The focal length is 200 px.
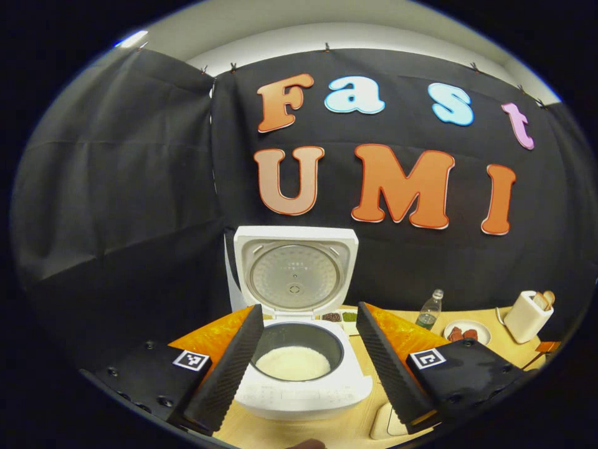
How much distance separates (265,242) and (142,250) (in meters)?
0.501

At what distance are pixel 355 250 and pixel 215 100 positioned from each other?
1.195 m

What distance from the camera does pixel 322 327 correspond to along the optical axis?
1.360ft

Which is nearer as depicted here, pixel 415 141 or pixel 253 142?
pixel 415 141

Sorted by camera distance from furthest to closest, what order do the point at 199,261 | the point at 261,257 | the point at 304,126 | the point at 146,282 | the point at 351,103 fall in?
the point at 199,261, the point at 304,126, the point at 351,103, the point at 146,282, the point at 261,257

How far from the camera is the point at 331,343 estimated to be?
374 millimetres

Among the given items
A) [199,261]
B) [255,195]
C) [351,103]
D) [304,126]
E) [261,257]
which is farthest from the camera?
[255,195]

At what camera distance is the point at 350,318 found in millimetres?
644

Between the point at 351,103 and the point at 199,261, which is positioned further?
the point at 199,261

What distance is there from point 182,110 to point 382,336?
1112 millimetres

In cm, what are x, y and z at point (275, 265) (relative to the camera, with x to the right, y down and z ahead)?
(-4.9, 9.4, 39.6)

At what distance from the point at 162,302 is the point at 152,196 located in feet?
1.544

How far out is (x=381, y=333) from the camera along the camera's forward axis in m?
0.092

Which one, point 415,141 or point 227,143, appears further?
point 227,143

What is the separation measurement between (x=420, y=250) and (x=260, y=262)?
56.8 centimetres

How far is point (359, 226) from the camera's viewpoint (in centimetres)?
71.8

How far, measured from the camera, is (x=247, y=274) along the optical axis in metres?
0.405

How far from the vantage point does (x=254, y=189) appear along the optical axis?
97.0cm

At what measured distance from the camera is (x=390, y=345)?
7.7 centimetres

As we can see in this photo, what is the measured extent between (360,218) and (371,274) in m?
0.253

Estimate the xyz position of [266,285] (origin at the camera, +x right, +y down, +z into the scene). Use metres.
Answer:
(-0.074, 0.153, 0.421)

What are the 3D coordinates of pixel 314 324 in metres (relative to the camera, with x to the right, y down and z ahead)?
(0.037, 0.277, 0.428)

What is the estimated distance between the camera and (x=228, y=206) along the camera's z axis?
102.1cm
